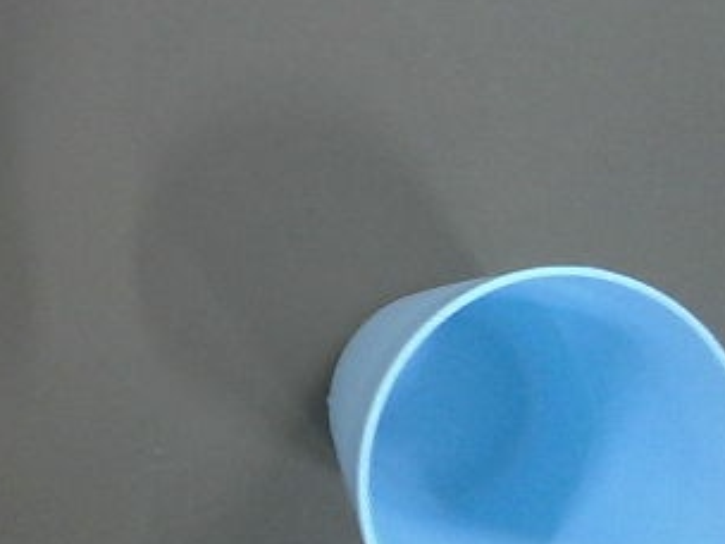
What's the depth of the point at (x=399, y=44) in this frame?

28.1 cm

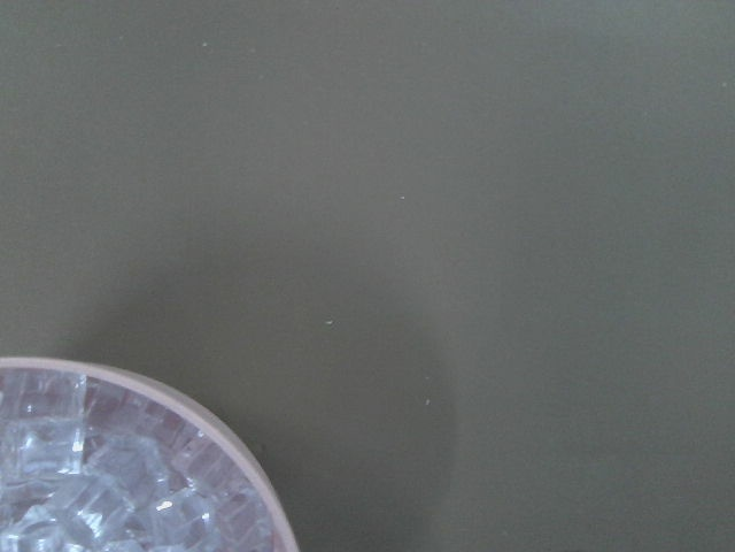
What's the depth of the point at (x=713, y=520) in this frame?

29.4 cm

